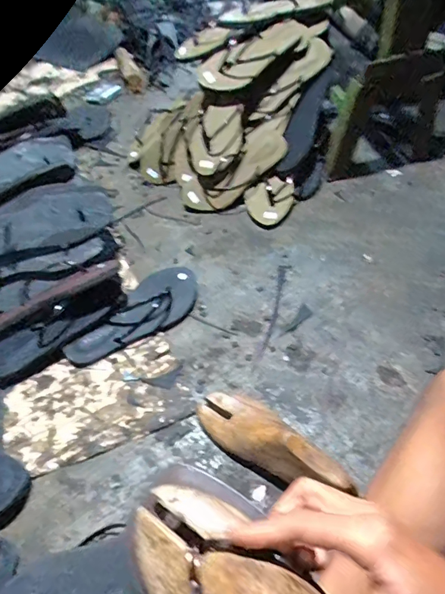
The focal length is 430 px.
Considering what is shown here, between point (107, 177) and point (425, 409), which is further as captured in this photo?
point (107, 177)

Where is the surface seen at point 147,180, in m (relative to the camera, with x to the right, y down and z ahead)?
(-0.178, -0.277, 1.036)

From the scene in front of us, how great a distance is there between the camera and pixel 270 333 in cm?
73.9

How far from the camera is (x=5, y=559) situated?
52.7 cm

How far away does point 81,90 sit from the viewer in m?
1.339

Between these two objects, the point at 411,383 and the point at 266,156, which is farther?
the point at 266,156

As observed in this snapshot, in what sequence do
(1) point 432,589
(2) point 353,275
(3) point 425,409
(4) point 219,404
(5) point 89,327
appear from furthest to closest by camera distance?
1. (2) point 353,275
2. (5) point 89,327
3. (4) point 219,404
4. (3) point 425,409
5. (1) point 432,589

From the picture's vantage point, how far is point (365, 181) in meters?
0.945

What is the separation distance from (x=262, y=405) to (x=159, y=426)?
156 mm

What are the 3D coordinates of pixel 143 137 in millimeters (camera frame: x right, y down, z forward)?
(-196, -395, 1074)

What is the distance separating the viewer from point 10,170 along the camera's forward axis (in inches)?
35.20

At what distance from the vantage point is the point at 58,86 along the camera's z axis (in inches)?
55.12

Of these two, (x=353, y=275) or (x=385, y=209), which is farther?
(x=385, y=209)

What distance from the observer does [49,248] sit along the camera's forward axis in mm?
780

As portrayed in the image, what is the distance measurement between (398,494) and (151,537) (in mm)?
280

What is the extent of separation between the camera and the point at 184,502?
0.997 feet

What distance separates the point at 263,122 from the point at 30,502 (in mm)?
816

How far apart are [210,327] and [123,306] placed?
0.154 meters

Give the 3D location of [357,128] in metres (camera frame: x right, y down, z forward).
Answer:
(0.312, -0.389, 1.007)

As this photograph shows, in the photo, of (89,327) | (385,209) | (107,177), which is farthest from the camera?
(107,177)

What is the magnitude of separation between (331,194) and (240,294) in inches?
12.88

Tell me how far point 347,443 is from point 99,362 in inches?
15.89

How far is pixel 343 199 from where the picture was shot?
3.055 feet
